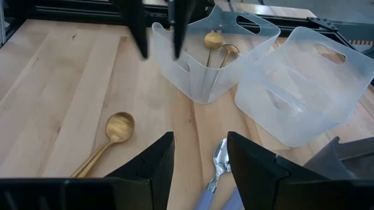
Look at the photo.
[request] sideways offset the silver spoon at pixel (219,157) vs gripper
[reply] Right: 3.3 cm.
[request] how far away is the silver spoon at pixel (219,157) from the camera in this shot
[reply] About 24.3 cm.
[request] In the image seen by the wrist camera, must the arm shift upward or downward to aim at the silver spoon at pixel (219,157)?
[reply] Down.
